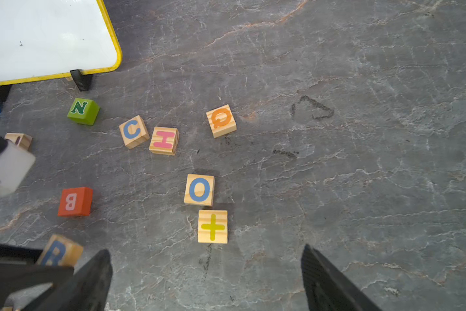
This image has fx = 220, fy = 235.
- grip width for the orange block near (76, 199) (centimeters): 3.5
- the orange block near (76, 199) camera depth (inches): 10.1
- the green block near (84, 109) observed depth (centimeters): 30.0
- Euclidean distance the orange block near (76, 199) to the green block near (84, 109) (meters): 0.113
